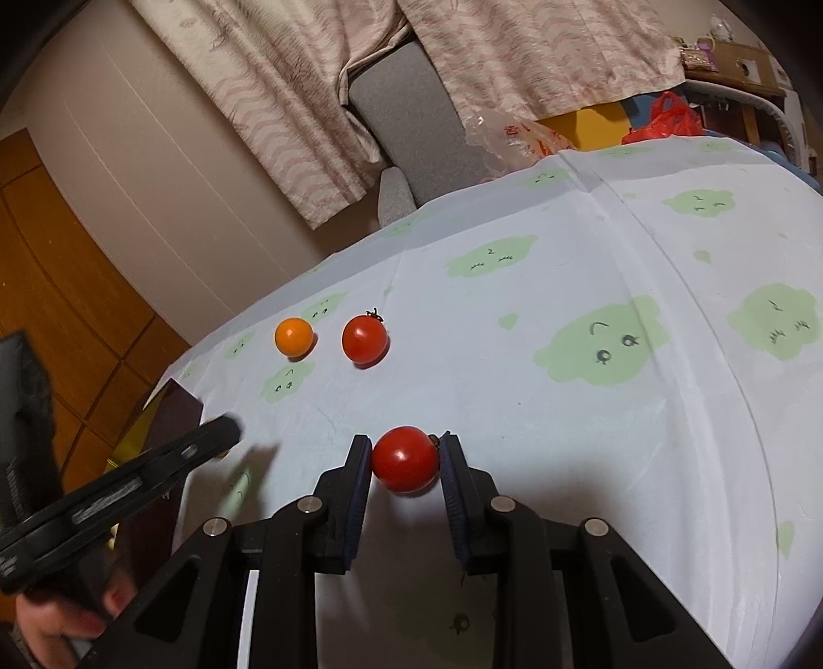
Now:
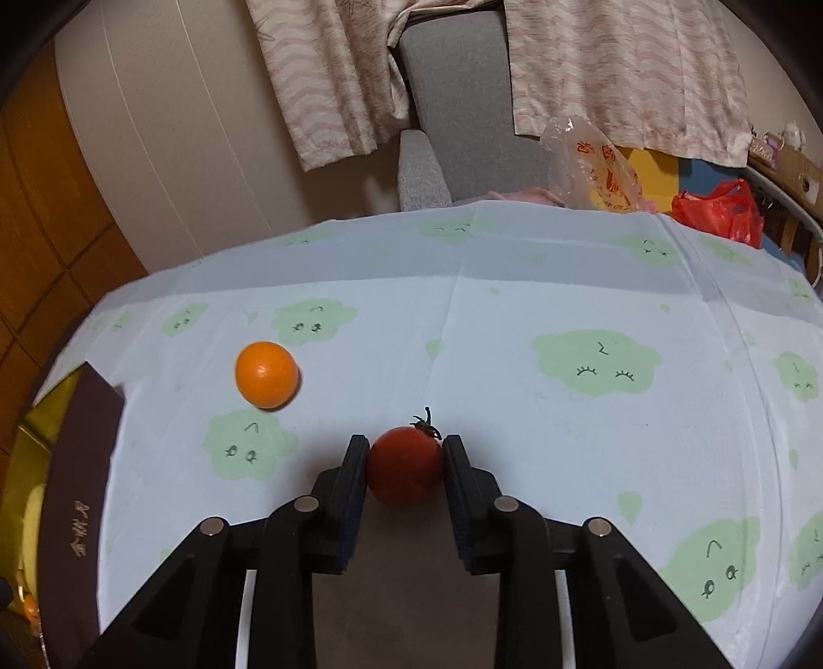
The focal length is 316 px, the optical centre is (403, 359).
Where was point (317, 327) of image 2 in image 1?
[325, 310]
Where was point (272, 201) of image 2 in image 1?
[295, 264]
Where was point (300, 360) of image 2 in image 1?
[315, 328]
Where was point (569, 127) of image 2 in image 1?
[480, 121]
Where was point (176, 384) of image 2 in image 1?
[240, 378]
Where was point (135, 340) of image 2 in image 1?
[204, 374]
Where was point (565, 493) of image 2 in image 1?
[460, 327]
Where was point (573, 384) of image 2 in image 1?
[468, 275]
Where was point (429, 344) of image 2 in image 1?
[386, 290]
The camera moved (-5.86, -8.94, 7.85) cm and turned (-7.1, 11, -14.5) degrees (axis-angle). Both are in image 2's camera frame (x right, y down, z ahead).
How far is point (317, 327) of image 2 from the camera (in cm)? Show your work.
Match in image 1: (325, 310)
Lens distortion: small
With the camera's turn undone = (325, 310) rotated by (7.1, -11, 14.5) degrees = (275, 236)
Shift in y = 236 - 327 = -91 px
Pixels from centre = 236 - 359 = -123 px
Depth = (focal length · move down - pixels from centre · move ahead) / shift = (316 · (-8.94) - (-123) · 7.85) / (-91) = (-2825.04 - (-965.55)) / (-91) = -1859.49 / (-91) = 20.4 cm
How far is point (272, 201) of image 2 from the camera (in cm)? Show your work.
Match in image 1: (295, 264)
Lens distortion: too large to triangulate
Estimated depth ≈ 102.2 cm
